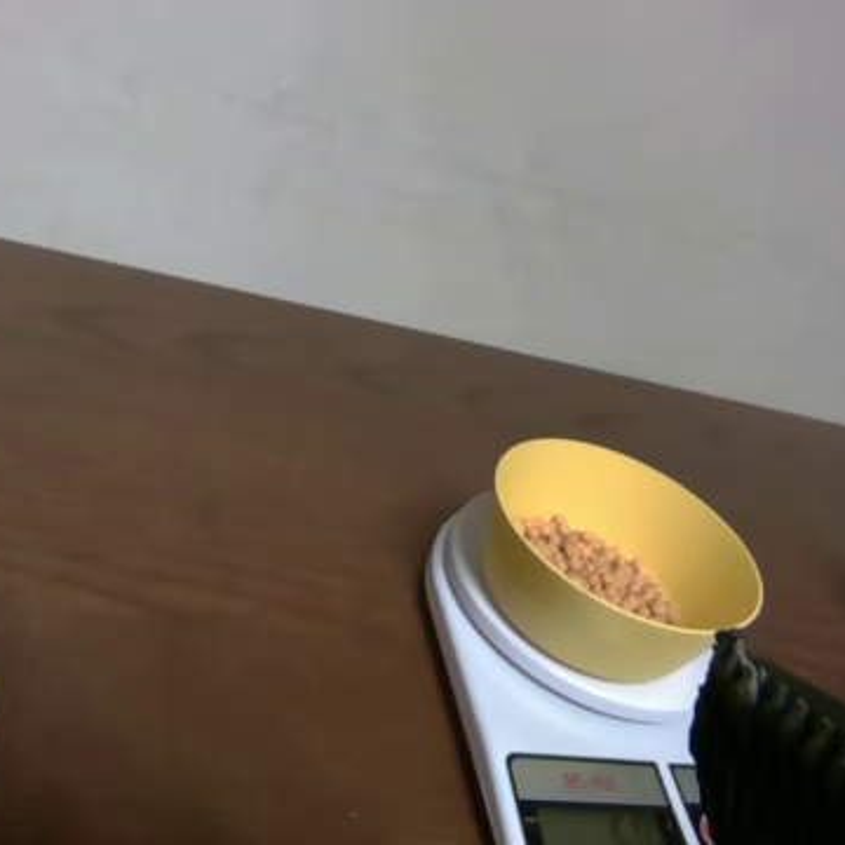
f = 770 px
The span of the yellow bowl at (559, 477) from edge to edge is 11.2 cm.
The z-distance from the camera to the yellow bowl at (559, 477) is 36.9 cm.
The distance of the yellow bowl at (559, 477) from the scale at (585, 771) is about 13.5 cm.
